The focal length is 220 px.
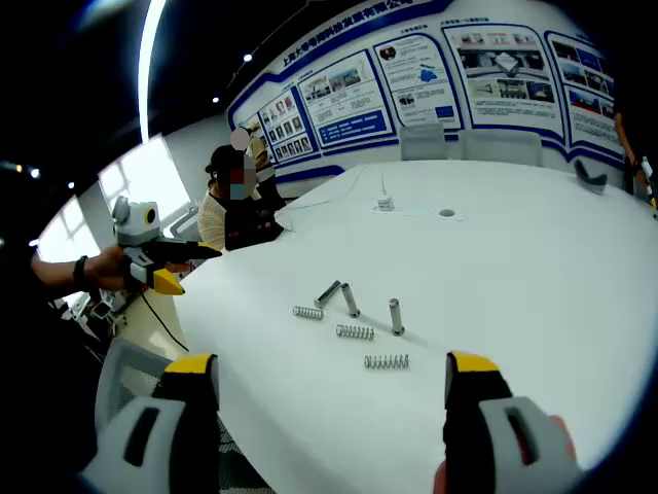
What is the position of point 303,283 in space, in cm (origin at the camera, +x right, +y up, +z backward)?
(-5.6, -5.6, -41.4)

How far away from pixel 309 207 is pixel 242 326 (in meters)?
0.549

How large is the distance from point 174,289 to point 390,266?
337mm

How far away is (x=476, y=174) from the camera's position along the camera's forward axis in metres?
0.624

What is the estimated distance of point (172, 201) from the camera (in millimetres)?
3282

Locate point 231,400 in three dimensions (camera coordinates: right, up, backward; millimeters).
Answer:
(-141, -204, -228)

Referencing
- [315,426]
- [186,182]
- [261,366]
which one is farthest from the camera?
[186,182]

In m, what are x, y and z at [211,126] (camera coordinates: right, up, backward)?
(-2.672, 2.832, -3.584)

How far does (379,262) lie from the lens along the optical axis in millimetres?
395

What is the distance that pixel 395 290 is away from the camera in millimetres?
323

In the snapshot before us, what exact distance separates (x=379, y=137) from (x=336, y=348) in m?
2.405

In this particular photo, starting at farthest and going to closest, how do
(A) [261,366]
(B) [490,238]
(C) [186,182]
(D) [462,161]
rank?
(C) [186,182] → (D) [462,161] → (B) [490,238] → (A) [261,366]

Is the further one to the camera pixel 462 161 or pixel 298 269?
pixel 462 161

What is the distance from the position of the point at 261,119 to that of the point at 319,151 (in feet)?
4.622

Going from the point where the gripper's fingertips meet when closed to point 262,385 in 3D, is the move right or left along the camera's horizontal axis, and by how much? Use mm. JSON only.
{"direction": "left", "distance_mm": 99}

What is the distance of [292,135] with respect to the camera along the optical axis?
2.916 meters

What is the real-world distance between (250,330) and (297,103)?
3.101 metres

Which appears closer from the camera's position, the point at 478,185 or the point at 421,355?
the point at 421,355

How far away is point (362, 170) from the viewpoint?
1085 millimetres

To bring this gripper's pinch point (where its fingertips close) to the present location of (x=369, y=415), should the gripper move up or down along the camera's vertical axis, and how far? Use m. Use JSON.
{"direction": "down", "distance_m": 0.106}

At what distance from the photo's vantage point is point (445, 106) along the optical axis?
1.441m

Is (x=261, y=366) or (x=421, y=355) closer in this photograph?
(x=421, y=355)

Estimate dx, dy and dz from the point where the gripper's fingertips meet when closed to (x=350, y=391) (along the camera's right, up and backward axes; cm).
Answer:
(1.6, -9.4, -8.5)

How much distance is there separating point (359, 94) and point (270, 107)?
1678mm

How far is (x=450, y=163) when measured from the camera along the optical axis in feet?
2.674

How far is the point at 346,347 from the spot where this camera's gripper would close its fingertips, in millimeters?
153

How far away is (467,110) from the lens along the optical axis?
1.329 meters
